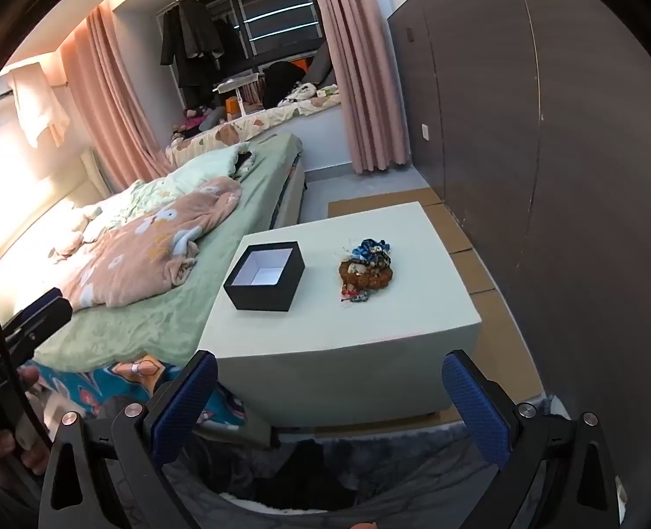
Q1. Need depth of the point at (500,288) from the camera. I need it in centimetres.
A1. 84.3 centimetres

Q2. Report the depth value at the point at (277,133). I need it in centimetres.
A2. 179.9 centimetres

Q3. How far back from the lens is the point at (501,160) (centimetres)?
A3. 67.2 centimetres

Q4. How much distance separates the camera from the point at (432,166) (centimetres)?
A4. 141.6 centimetres

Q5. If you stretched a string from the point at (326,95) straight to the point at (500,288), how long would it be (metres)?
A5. 1.643 metres

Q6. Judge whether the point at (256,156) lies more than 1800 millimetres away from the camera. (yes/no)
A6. No

